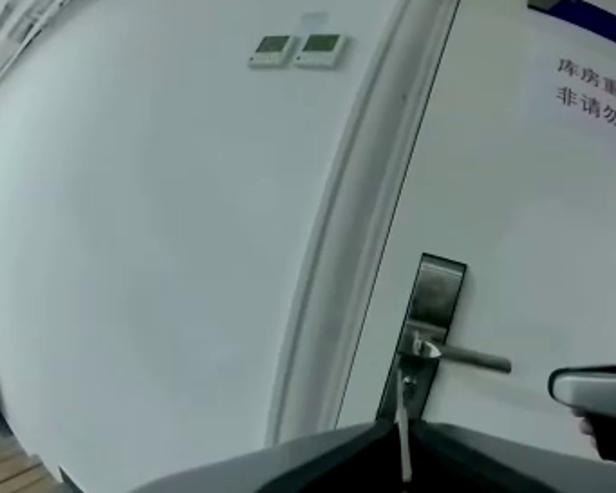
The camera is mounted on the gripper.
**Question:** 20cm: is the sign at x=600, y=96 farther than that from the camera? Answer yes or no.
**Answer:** yes

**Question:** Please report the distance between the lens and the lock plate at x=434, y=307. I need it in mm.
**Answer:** 358mm

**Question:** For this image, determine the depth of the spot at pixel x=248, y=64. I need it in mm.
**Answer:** 576mm

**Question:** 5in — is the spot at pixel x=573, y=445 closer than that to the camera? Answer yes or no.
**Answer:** no

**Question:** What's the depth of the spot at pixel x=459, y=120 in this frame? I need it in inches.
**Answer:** 15.6in

